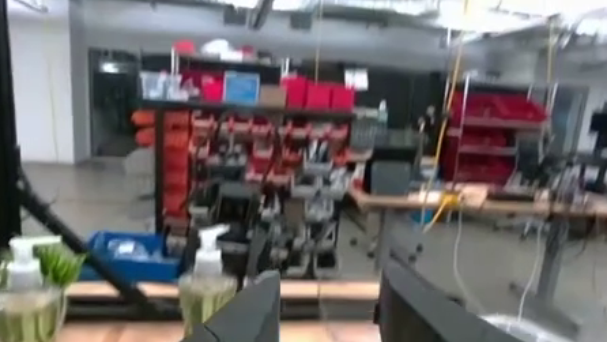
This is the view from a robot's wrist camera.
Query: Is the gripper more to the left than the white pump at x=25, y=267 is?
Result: No.
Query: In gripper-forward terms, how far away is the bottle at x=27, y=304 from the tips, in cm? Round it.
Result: 24 centimetres.
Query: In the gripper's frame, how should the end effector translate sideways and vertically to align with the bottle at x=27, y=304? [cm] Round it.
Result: Left 24 centimetres, then down 16 centimetres.
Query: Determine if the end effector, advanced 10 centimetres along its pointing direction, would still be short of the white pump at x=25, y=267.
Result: Yes.
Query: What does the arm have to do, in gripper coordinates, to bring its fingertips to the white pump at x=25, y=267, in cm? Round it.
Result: Left 25 centimetres, then down 13 centimetres, then forward 26 centimetres.
